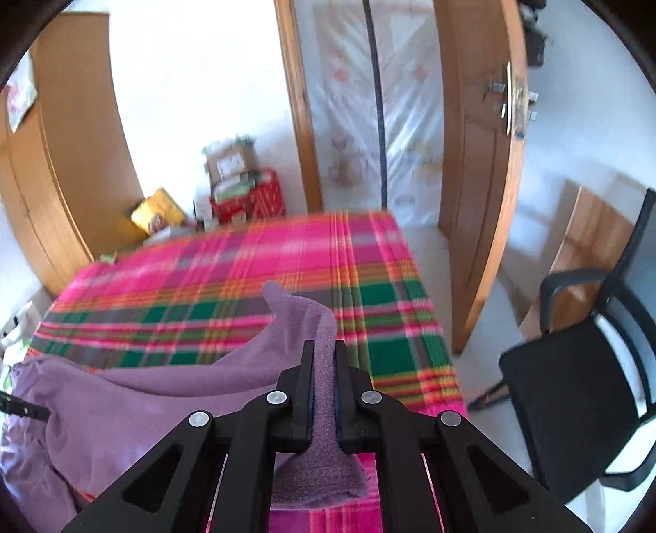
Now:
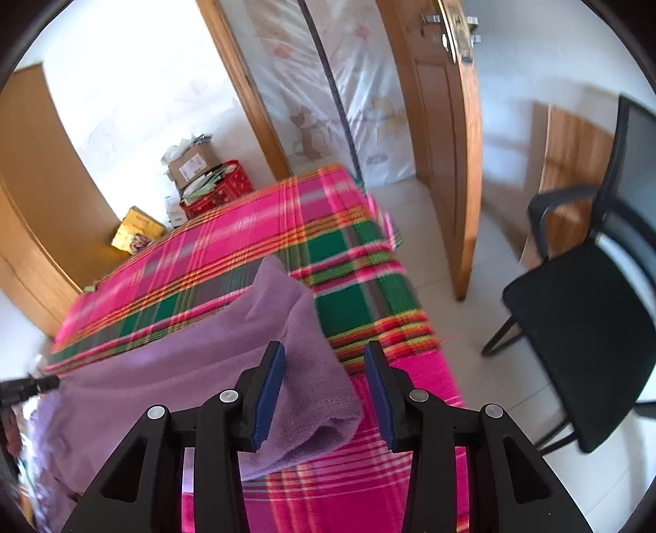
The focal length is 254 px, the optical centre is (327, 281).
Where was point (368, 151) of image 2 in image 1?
[398, 191]
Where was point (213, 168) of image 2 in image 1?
[249, 172]
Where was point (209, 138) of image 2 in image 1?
[253, 142]
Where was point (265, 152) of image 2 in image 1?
[303, 169]
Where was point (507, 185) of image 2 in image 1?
[523, 254]
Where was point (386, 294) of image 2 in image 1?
[429, 350]
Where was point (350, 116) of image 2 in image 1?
[390, 153]
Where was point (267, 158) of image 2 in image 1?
[304, 177]
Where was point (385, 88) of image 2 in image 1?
[429, 133]
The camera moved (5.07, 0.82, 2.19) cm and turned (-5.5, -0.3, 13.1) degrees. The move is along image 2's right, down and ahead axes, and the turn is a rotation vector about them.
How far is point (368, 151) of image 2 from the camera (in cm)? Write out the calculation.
Same point in image 1: (398, 191)
Lens distortion: too large to triangulate
Depth by eye ≈ 140.3 cm
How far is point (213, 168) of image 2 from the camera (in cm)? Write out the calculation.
Same point in image 1: (249, 172)
Lens distortion: too large to triangulate
Depth by eye ≈ 95.9 cm
